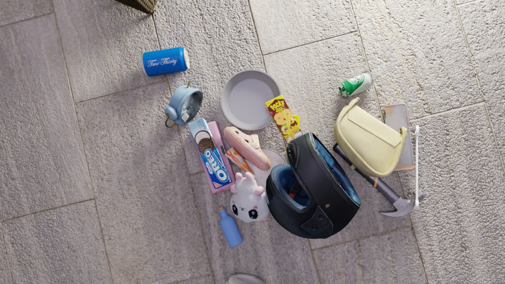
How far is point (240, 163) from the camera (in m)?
1.14
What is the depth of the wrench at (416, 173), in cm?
112.9
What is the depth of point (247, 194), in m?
1.08
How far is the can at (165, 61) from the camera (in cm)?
119.9
